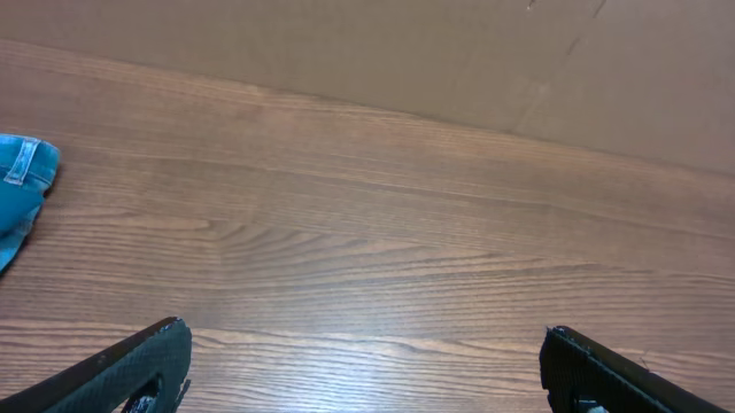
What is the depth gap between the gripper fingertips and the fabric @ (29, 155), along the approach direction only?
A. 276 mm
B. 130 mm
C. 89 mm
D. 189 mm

A

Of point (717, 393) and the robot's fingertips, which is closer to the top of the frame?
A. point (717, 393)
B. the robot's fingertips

B

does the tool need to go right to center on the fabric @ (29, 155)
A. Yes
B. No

B

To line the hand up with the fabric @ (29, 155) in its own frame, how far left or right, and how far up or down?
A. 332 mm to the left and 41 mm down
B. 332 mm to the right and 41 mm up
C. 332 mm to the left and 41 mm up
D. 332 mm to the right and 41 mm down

A

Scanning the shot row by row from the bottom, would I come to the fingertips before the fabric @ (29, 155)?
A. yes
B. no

A

